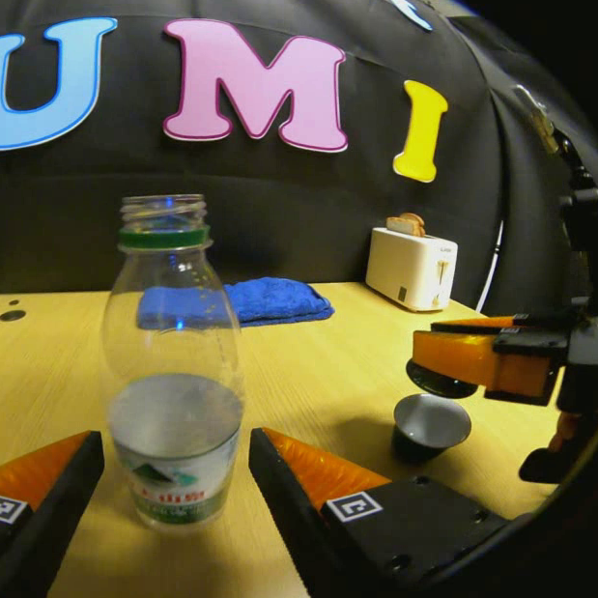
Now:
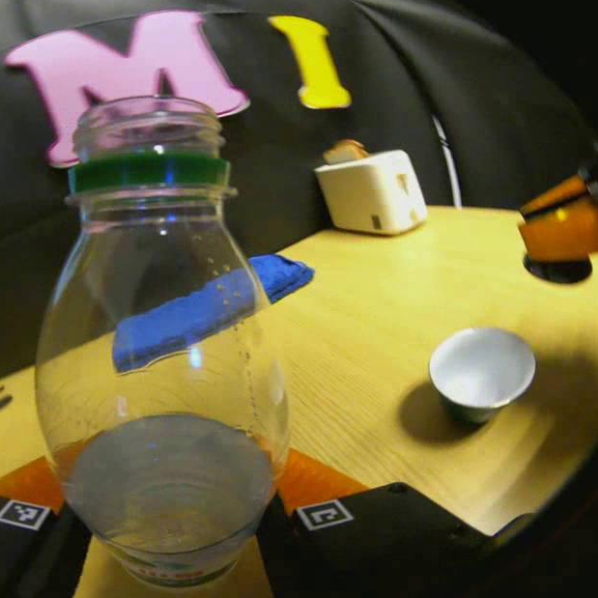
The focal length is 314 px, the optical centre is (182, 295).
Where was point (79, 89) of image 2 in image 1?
[214, 79]
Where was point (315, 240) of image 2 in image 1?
[344, 287]
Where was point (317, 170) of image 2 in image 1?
[375, 229]
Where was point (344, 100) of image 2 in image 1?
[428, 177]
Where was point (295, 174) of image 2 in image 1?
[355, 224]
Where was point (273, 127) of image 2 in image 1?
[357, 177]
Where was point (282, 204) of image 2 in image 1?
[333, 245]
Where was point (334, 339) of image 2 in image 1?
[327, 366]
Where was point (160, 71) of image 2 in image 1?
[288, 93]
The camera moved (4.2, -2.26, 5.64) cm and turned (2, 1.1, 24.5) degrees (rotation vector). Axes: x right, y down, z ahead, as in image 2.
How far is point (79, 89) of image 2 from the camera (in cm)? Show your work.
In image 1: (214, 79)
Lens distortion: too large to triangulate
Estimated depth ≈ 37.2 cm
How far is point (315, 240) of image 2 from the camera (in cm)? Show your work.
In image 1: (344, 287)
Lens distortion: too large to triangulate
Estimated depth ≈ 61.8 cm
